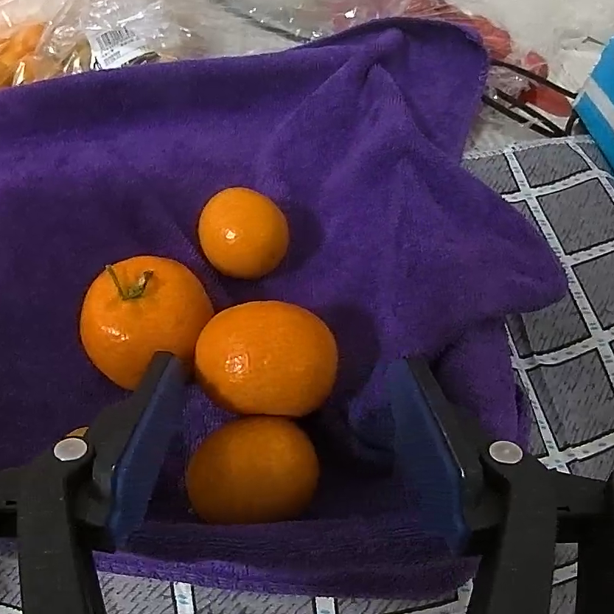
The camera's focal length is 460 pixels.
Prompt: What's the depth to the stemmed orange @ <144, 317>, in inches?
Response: The camera is 4.8 in from the stemmed orange @ <144, 317>.

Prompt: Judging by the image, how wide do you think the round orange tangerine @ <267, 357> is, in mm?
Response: I'd put it at 38 mm.

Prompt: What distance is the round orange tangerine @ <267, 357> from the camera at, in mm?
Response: About 112 mm.

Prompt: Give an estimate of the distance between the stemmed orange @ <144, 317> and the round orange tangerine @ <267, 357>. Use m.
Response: Around 0.037 m, point to point.

